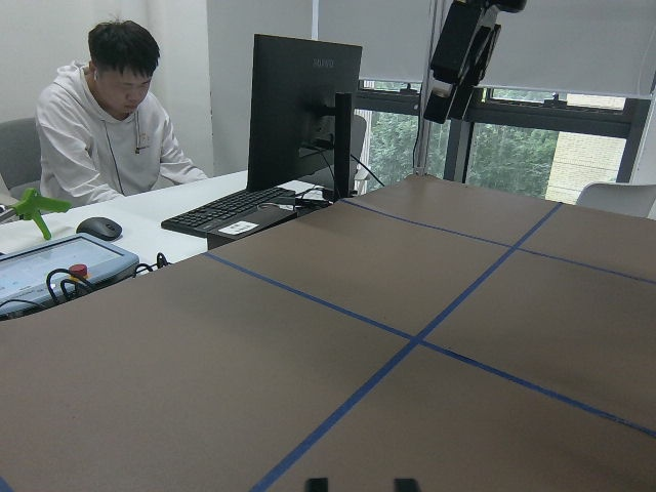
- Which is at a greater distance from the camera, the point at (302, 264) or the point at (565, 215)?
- the point at (565, 215)
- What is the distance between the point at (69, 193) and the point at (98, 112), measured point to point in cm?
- 25.6 centimetres
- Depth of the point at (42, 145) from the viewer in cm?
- 136.2 centimetres
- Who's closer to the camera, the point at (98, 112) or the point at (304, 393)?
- the point at (304, 393)
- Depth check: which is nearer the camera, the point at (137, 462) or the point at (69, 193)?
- the point at (137, 462)
